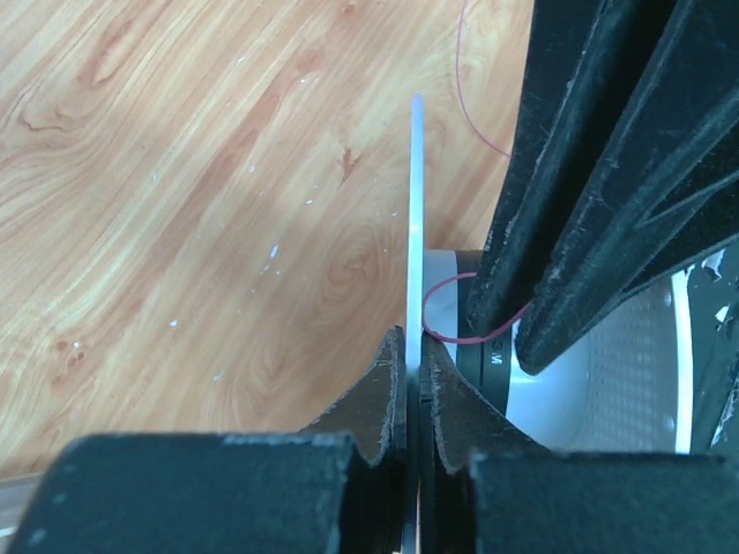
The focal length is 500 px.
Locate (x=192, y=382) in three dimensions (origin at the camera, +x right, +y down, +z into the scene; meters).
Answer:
(-0.100, 0.060, 0.294)

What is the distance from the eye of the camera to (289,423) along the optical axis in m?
0.295

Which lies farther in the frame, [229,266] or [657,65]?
[229,266]

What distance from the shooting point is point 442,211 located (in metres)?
0.326

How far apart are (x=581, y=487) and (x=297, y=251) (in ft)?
0.946

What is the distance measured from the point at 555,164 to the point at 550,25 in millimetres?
25

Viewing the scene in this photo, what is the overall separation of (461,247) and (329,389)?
122 mm

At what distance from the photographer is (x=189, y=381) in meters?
0.294

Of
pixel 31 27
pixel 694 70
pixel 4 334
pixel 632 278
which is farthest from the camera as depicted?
pixel 31 27

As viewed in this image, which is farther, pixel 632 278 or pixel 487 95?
pixel 487 95

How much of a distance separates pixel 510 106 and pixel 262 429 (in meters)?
0.269

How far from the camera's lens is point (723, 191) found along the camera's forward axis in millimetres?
109

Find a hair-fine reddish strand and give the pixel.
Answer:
(460, 341)

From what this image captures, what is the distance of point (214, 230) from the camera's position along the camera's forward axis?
310 mm

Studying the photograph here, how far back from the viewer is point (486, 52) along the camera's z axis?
0.351 meters

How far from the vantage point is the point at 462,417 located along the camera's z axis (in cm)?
8.3

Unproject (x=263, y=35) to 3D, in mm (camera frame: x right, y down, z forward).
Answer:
(-69, -159, 336)

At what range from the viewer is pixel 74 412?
0.286m
